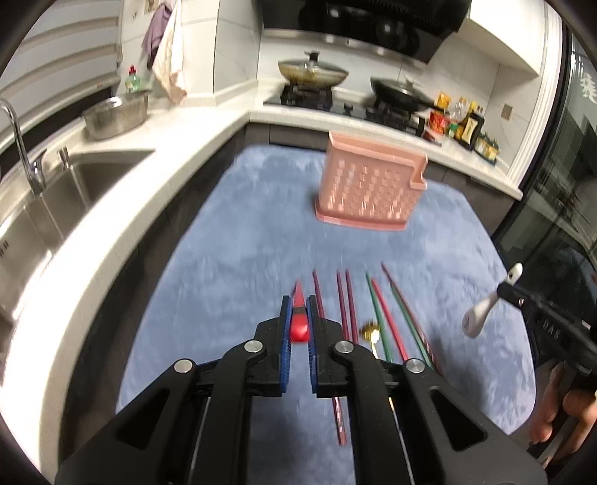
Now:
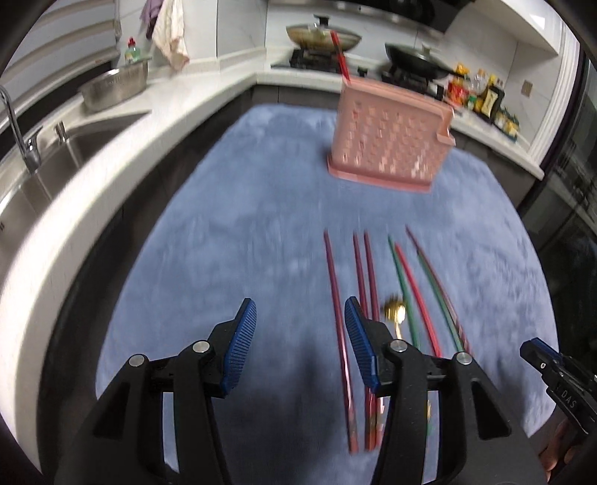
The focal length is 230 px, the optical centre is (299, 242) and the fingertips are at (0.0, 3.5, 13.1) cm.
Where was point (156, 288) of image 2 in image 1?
[175, 317]
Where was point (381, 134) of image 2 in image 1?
[361, 185]
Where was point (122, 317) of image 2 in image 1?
[145, 341]
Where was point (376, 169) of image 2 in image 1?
[357, 214]
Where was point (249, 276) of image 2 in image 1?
[254, 308]
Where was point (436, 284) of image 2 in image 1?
[407, 310]
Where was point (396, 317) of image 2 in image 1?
[371, 338]
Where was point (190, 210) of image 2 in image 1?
[200, 250]
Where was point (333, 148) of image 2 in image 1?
[320, 194]
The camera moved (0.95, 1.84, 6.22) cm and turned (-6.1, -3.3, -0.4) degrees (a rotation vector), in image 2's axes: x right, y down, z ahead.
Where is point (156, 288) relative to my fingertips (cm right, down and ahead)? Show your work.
Same point in image 1: (175, 317)
Lens distortion: too large to triangulate
Estimated depth: about 20.9 cm
Right of the camera: about -15.4 cm
Down from the camera: about 4.9 cm
From the fingertips = (right, down, depth) - fingertips = (-15.4, 4.9, 20.9) - (0.0, 3.5, 13.1) = (-15.4, 1.4, 7.8) cm
Is that point where the fingertips would close? no
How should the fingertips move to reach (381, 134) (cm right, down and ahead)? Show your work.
Same point in image 1: (361, 185)
Lens distortion: too large to triangulate
Estimated depth: about 27.3 cm
Right of the camera: about 11.1 cm
Down from the camera: about -14.6 cm
From the fingertips = (right, down, depth) - fingertips = (11.1, -14.6, 27.3) - (0.0, 3.5, 13.1) = (11.1, -18.1, 14.2) cm
Is that point where the fingertips would close? no
